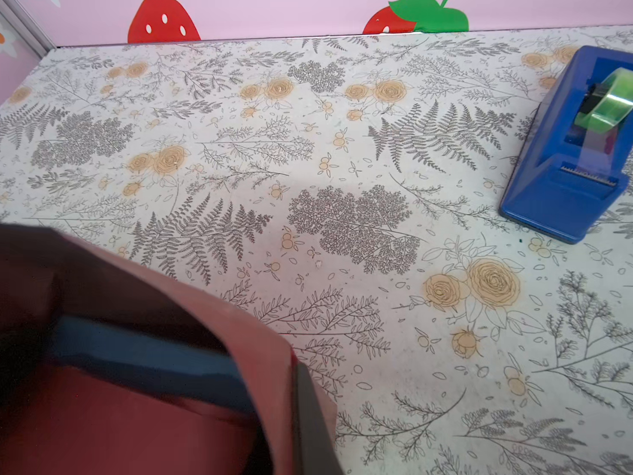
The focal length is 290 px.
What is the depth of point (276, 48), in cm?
44.9
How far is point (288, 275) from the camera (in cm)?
27.1
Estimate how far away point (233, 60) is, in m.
0.451
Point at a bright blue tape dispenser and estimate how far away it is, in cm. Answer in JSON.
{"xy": [568, 181], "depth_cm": 21.0}
